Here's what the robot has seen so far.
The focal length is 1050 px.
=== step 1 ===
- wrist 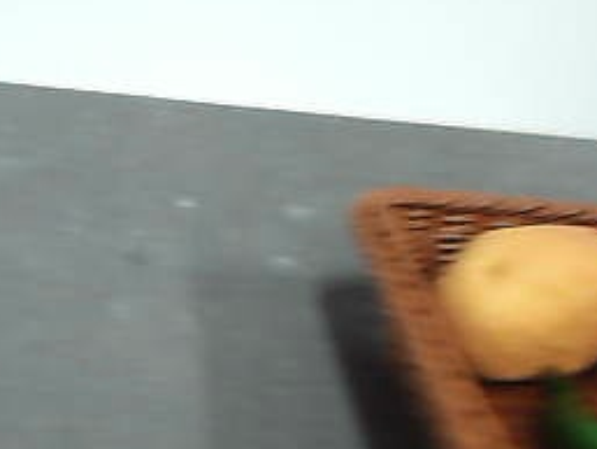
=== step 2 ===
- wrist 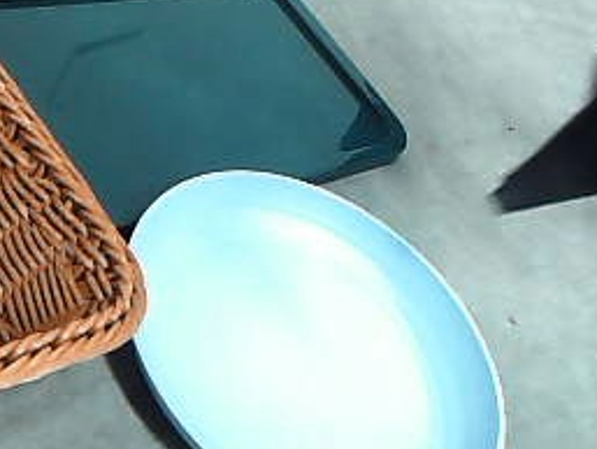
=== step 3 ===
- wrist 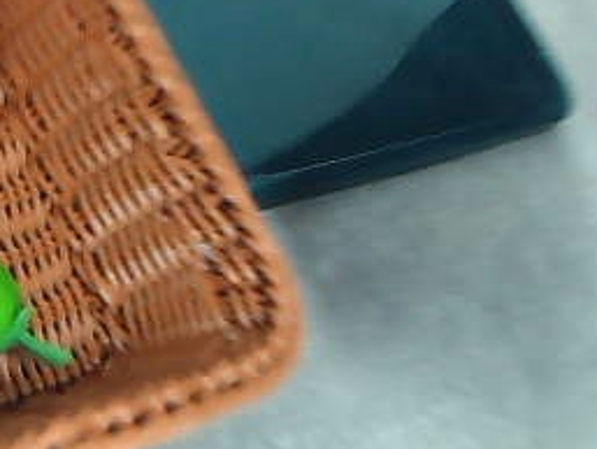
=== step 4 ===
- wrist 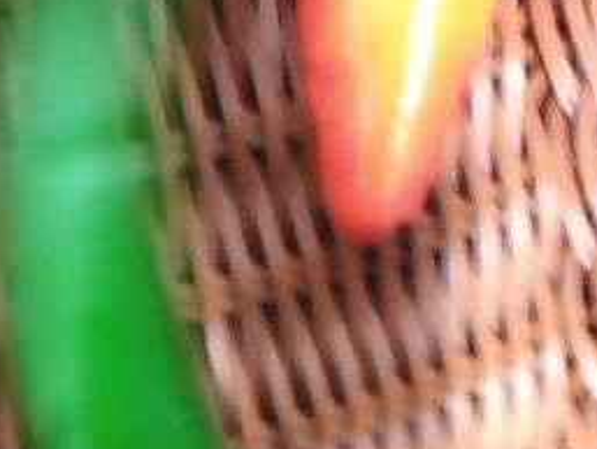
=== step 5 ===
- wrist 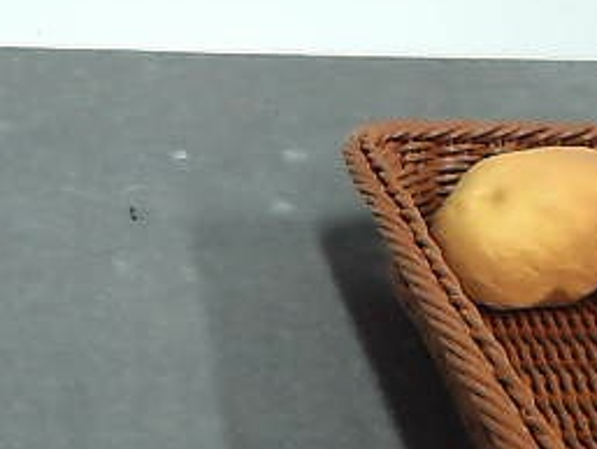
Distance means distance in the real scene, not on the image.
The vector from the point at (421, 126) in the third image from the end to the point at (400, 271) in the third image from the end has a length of 83 millimetres.
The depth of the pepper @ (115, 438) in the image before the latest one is 119 millimetres.
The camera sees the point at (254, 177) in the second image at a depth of 545 millimetres.
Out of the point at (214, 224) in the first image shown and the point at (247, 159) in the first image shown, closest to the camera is the point at (214, 224) in the first image shown.
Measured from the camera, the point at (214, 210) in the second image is 529 millimetres away.
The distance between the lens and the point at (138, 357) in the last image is 396 millimetres.
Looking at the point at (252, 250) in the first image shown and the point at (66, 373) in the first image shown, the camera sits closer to the point at (66, 373) in the first image shown.
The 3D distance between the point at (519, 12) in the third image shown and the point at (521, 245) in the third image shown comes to 152 millimetres.
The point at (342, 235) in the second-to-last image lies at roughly 152 millimetres from the camera.
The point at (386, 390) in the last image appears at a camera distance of 395 millimetres.
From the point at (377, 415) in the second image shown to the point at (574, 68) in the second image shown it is 449 millimetres.
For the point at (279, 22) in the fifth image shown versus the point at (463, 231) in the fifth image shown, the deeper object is the point at (279, 22) in the fifth image shown.
